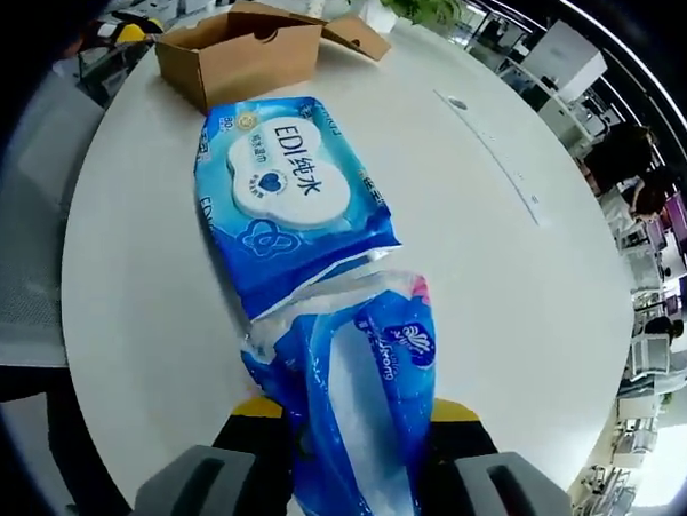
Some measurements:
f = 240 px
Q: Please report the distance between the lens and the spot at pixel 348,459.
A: 5.7 cm or so.
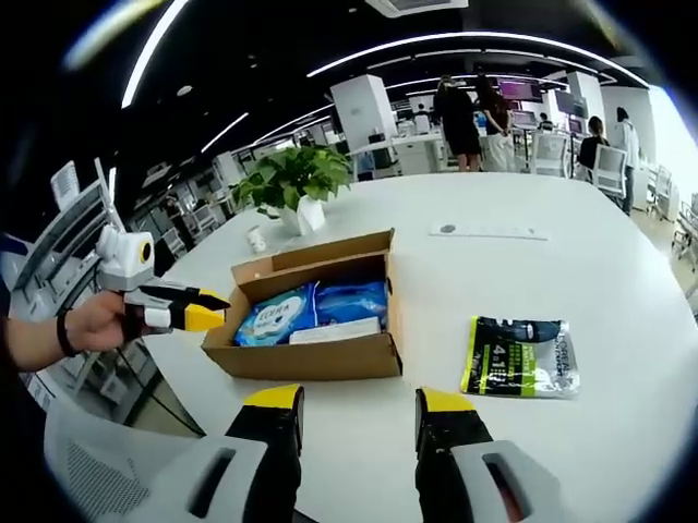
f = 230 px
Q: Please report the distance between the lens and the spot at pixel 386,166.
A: 435.6 cm or so.
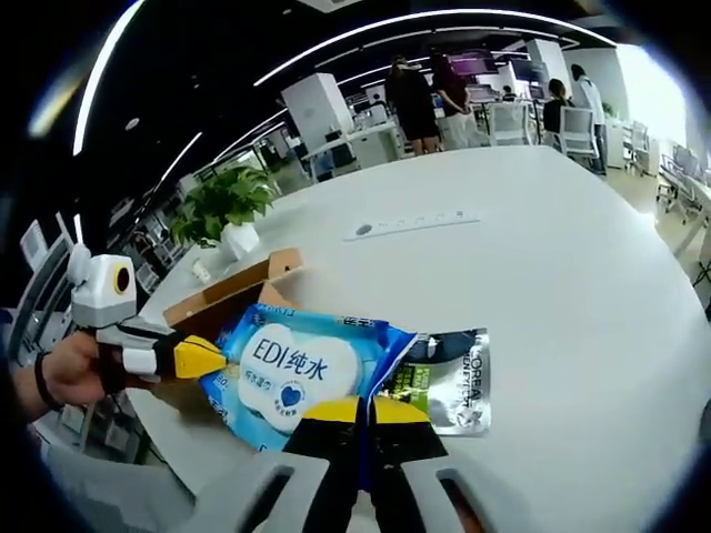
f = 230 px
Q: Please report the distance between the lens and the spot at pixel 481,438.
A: 16.1 cm or so.
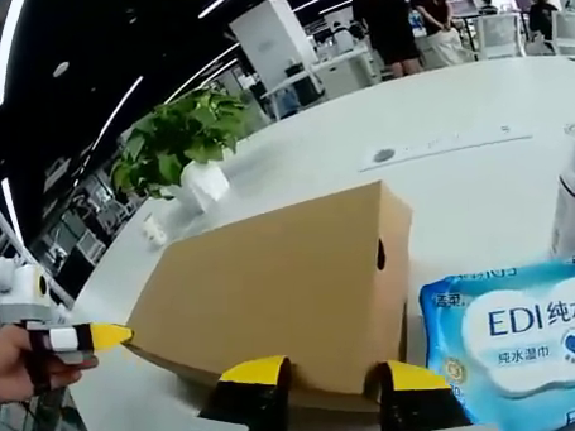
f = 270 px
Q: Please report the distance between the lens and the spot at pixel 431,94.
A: 55.0 cm or so.
